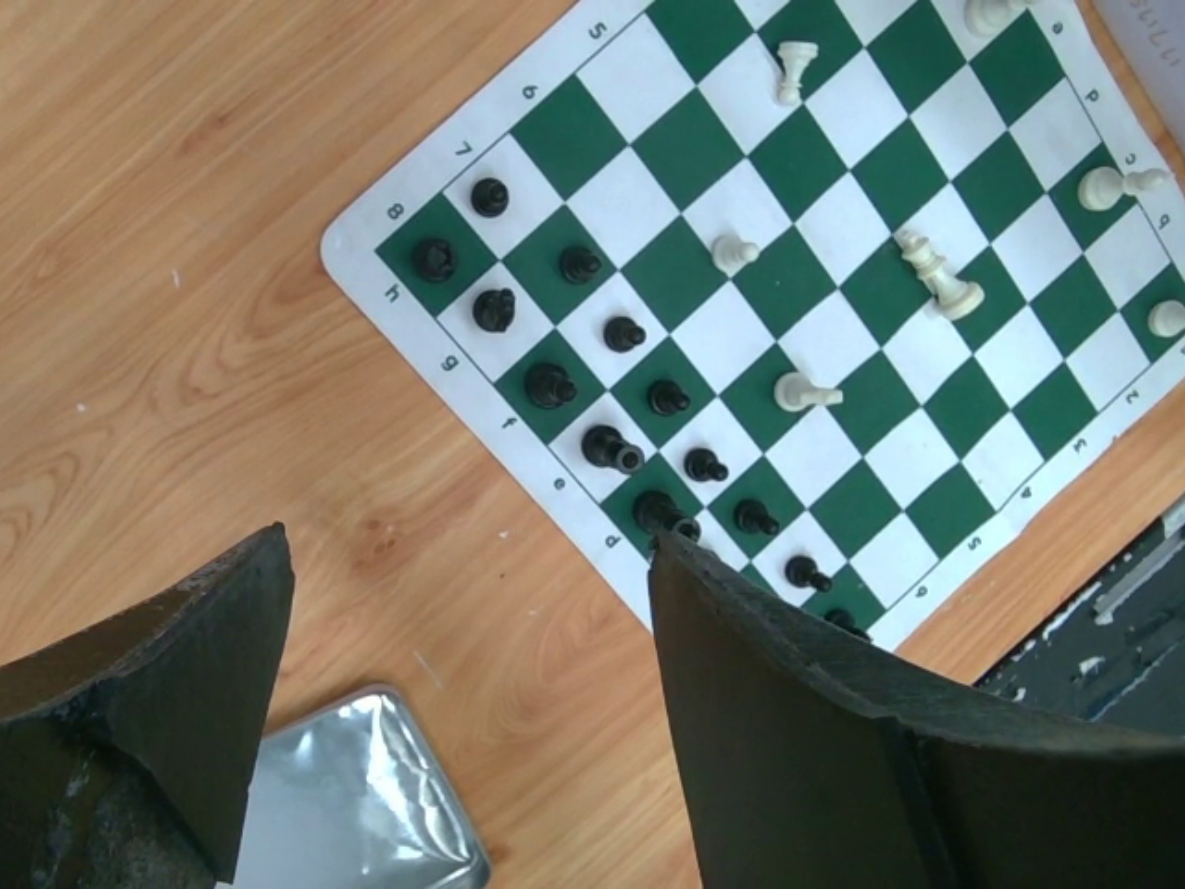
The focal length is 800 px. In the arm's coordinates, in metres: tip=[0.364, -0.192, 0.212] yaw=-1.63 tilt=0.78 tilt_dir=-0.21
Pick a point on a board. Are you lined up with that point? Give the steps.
Board: at (945, 137)
Going straight down, the gripper lands at: (403, 434)
Offset right in the picture ≈ 0.247 m
Offset up in the picture ≈ 0.137 m
Picture right, in the arm's axes = (cos(yaw), sin(yaw)) = (cos(-1.63), sin(-1.63)) = (-0.059, -0.998)
Picture up, in the arm's axes = (-sin(yaw), cos(yaw)) = (0.998, -0.059)
Move = offset right · picture right + offset up · picture up = 0.247 · (-0.059, -0.998) + 0.137 · (0.998, -0.059) = (0.122, -0.255) m
Target = tip + move = (0.364, -0.192) + (0.122, -0.255) = (0.486, -0.447) m
Length of the move = √(0.122² + (-0.255)²) = 0.283 m
Lined up (within 0.02 m)? 0.283 ≥ 0.02, so no
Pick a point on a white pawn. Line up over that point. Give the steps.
White pawn: at (798, 397)
Going straight down, the gripper lands at: (403, 434)
Offset right in the picture ≈ 0.175 m
Offset up in the picture ≈ 0.017 m
Picture right, in the arm's axes = (cos(yaw), sin(yaw)) = (cos(-1.63), sin(-1.63)) = (-0.059, -0.998)
Picture up, in the arm's axes = (-sin(yaw), cos(yaw)) = (0.998, -0.059)
Move = offset right · picture right + offset up · picture up = 0.175 · (-0.059, -0.998) + 0.017 · (0.998, -0.059) = (0.007, -0.176) m
Target = tip + move = (0.364, -0.192) + (0.007, -0.176) = (0.371, -0.368) m
Length of the move = √(0.007² + (-0.176)²) = 0.176 m
Lined up before moving (within 0.02 m)? 0.176 ≥ 0.02, so no
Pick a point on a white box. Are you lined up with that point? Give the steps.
White box: at (1174, 47)
Going straight down, the gripper lands at: (403, 434)
Offset right in the picture ≈ 0.341 m
Offset up in the picture ≈ 0.175 m
Picture right, in the arm's axes = (cos(yaw), sin(yaw)) = (cos(-1.63), sin(-1.63)) = (-0.059, -0.998)
Picture up, in the arm's axes = (-sin(yaw), cos(yaw)) = (0.998, -0.059)
Move = offset right · picture right + offset up · picture up = 0.341 · (-0.059, -0.998) + 0.175 · (0.998, -0.059) = (0.155, -0.351) m
Target = tip + move = (0.364, -0.192) + (0.155, -0.351) = (0.519, -0.543) m
Length of the move = √(0.155² + (-0.351)²) = 0.384 m
Lined up (within 0.02 m)? 0.384 ≥ 0.02, so no
